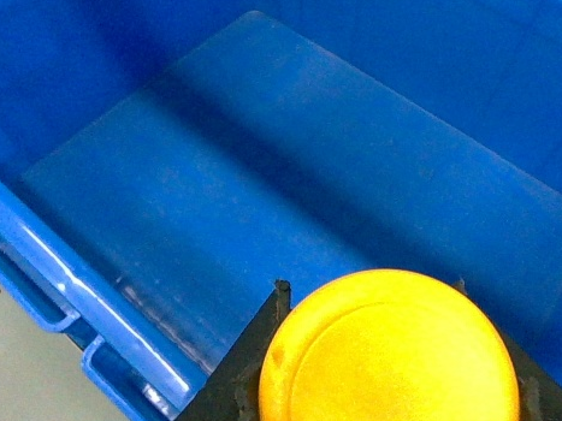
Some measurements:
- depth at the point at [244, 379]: 2.8 inches.
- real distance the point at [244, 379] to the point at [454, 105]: 15.3 inches.
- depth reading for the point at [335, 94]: 17.8 inches.
